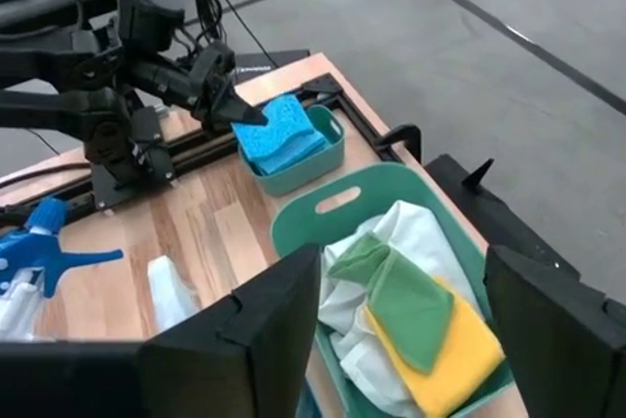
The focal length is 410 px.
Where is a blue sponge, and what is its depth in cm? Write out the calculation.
Location: (279, 143)
Opposite edges: (243, 152), (308, 119)
Size in pixels = sqrt((308 - 243)^2 + (152 - 119)^2) = 73 px
Actual size ≈ 10.8 cm
Distance from the camera = focal length * actual size / size in pixels = 410 * 10.8 / 73 = 60.7 cm
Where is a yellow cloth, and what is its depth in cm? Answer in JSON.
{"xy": [471, 354], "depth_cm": 39.2}
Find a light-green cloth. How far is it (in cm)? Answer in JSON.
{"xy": [409, 301], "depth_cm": 41.0}
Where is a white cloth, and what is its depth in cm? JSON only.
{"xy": [409, 228], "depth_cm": 45.6}
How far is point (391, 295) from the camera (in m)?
0.41
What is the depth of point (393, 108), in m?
2.02
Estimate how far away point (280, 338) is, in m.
0.07
